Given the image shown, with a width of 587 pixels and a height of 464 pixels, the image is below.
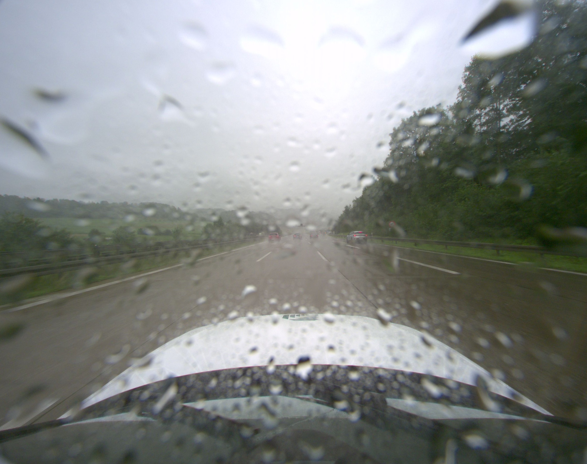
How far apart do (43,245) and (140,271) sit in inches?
1270

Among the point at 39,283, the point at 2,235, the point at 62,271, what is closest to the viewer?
the point at 39,283

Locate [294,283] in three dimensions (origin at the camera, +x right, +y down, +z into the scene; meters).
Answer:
(-0.08, 1.58, 6.70)

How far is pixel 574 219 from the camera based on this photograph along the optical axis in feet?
39.1

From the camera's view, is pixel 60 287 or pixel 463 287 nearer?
pixel 463 287

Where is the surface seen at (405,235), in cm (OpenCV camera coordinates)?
(1537, 61, 3119)

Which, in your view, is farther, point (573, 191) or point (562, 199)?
point (562, 199)

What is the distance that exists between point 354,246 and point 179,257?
1602 centimetres

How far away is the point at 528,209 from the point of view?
12.2 m

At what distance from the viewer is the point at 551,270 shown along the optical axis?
327 inches

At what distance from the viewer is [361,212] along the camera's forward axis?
63.3 metres

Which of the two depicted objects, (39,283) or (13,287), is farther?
(39,283)

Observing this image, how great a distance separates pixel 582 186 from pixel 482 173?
71.0 ft

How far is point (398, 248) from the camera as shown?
23.6m

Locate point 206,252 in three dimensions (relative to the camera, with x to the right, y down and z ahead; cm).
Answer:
(-701, 169, 1681)

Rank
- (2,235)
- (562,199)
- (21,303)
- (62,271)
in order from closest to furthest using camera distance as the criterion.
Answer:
(21,303), (62,271), (562,199), (2,235)

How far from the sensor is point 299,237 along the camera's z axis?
41548mm

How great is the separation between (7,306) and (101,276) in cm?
257

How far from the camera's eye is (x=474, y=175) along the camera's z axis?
30475 mm

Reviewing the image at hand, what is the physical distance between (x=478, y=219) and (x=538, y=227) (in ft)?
16.1

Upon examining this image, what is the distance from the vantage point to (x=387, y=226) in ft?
83.0

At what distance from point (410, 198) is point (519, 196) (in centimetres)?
2390

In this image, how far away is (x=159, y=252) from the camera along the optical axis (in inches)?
465
